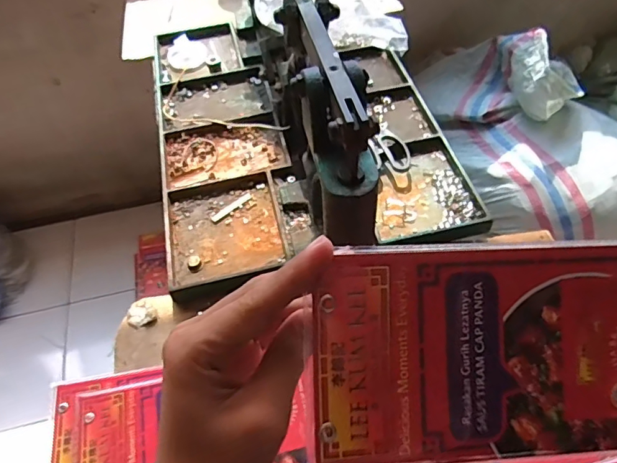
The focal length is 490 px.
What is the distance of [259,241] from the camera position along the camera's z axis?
0.554m

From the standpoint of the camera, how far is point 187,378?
0.716ft

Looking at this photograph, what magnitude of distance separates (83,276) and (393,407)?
144.7 cm

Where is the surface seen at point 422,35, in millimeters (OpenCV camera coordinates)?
(321, -550, 1381)

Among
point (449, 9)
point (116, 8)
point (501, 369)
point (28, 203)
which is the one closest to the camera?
point (501, 369)

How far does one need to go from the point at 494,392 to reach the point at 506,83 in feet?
4.027

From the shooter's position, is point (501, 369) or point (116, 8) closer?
point (501, 369)

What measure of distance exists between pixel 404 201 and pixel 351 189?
0.256 m

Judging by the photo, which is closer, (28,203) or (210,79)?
(210,79)

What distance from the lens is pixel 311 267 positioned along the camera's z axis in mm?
220

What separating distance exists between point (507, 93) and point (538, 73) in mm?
100

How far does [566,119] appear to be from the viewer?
50.33 inches

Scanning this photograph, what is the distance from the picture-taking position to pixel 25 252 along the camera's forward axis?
4.987ft

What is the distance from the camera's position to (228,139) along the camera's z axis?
66.6 cm

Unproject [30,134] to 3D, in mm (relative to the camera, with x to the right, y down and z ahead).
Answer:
(-785, -275, 1401)

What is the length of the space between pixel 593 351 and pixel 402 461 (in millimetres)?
114

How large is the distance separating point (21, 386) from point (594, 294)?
4.931 ft

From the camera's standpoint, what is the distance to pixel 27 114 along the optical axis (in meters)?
1.357

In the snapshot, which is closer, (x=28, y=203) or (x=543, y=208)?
(x=543, y=208)

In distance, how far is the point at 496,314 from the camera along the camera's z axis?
0.804 ft

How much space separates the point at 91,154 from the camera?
4.857 feet

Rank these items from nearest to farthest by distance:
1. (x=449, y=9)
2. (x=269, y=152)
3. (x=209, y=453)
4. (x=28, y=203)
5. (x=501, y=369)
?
1. (x=209, y=453)
2. (x=501, y=369)
3. (x=269, y=152)
4. (x=449, y=9)
5. (x=28, y=203)

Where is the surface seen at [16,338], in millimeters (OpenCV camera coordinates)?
(-816, 298, 1379)
